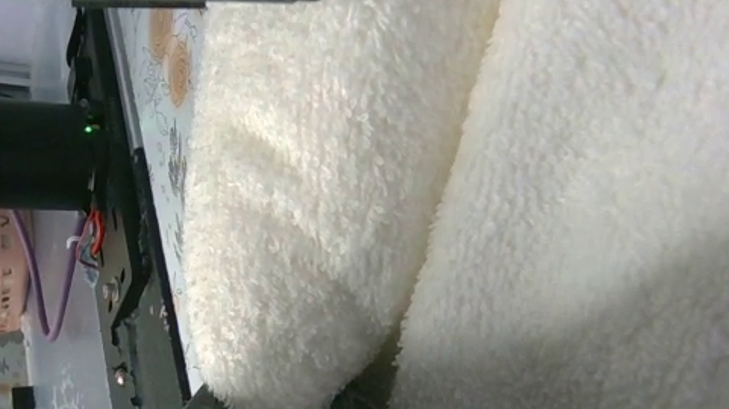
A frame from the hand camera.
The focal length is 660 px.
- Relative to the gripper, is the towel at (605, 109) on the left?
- No.
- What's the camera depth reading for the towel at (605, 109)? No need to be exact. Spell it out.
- Ten centimetres.
